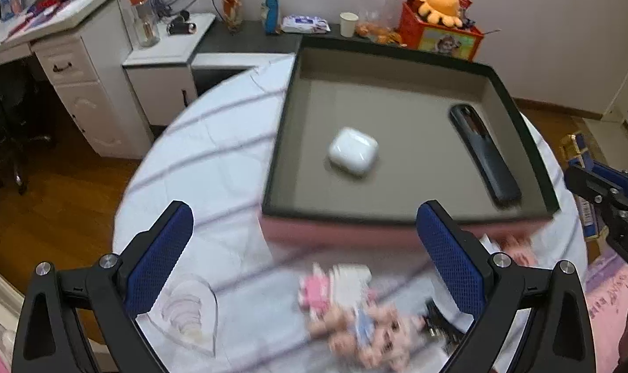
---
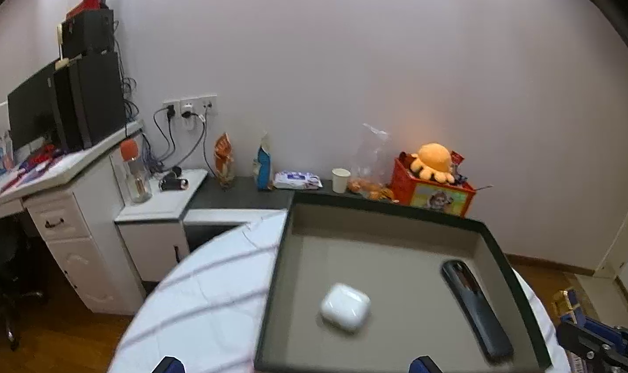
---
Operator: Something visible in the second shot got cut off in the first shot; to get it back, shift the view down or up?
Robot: up
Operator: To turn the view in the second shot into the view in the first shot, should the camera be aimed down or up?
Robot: down
